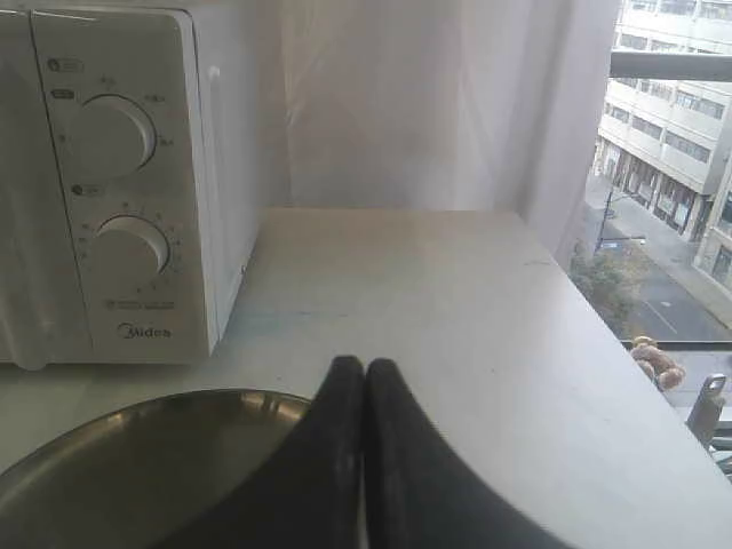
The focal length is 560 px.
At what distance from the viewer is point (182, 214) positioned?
377 mm

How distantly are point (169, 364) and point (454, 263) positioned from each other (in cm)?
34.5

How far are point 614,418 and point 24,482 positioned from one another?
1.283 feet

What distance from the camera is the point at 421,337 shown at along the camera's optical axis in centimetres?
51.0

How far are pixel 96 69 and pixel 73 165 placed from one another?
63mm

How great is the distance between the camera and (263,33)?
27.76 inches

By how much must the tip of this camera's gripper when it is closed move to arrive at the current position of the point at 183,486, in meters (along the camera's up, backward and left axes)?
(-0.109, -0.220, 0.108)

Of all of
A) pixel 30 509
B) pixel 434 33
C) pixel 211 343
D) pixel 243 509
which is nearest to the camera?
pixel 243 509

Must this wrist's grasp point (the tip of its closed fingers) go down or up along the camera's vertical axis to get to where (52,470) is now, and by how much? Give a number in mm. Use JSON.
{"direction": "down", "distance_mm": 95}

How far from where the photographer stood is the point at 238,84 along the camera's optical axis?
0.52m

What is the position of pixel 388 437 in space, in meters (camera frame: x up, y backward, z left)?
(-0.028, -0.085, -0.004)

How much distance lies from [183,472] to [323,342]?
176 mm

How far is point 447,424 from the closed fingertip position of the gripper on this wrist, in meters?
0.31

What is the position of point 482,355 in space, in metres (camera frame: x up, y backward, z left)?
(-0.090, -0.489, -0.102)

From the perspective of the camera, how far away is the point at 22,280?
1.246 feet

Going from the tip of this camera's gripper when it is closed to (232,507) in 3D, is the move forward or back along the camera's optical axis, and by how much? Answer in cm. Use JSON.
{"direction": "back", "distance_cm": 5.5}

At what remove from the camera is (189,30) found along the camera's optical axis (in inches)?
13.60

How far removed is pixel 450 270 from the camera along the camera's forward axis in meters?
0.64

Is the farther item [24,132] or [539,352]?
[539,352]

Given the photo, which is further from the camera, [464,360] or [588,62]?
[588,62]

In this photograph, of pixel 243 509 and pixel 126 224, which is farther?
pixel 126 224

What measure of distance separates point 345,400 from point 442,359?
0.40m

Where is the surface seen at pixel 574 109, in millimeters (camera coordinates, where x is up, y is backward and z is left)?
(190, -761, -282)

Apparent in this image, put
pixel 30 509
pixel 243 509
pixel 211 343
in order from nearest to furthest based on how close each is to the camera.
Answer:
pixel 243 509
pixel 30 509
pixel 211 343

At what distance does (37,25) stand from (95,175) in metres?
0.09

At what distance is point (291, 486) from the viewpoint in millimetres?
71

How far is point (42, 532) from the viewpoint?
0.30 m
